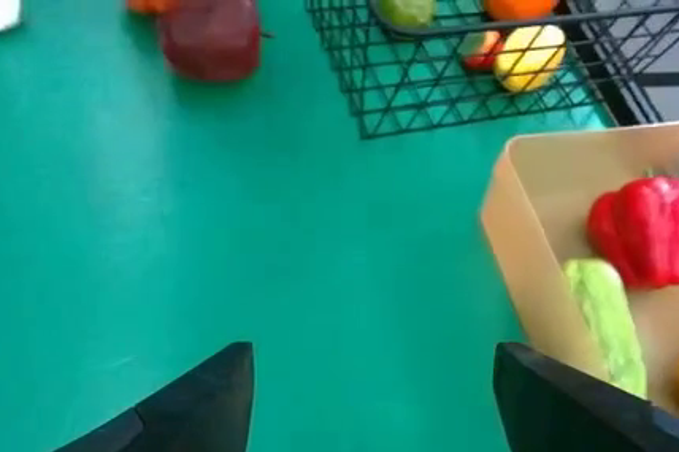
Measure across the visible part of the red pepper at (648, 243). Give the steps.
Actual span ~ 7.3 cm
Opposite edges: (648, 178), (648, 287)
Apparent span = 287 - 178 = 109 px
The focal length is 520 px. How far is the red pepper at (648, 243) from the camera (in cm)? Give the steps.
Depth = focal length * actual span / apparent span = 520 * 7.3 / 109 = 34.8 cm
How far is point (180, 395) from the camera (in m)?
0.08
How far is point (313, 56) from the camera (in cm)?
44.1
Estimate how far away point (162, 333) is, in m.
0.32
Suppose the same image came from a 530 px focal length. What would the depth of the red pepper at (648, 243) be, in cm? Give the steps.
Depth = focal length * actual span / apparent span = 530 * 7.3 / 109 = 35.5 cm
